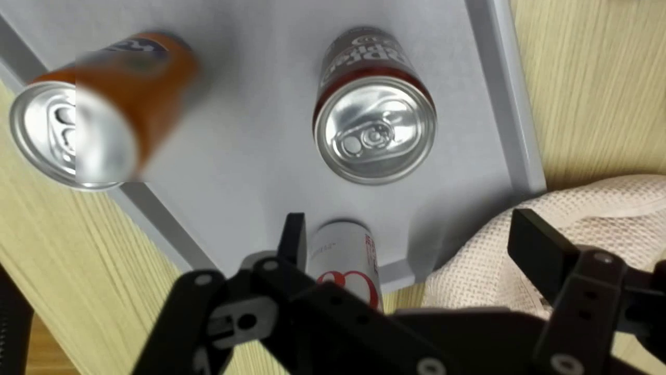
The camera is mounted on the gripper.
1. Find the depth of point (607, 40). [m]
0.250
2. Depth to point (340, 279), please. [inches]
10.2
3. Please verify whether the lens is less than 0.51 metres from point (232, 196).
yep
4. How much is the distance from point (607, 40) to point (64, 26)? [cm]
35.0
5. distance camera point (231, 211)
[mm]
317
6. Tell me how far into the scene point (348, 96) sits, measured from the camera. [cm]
16.0
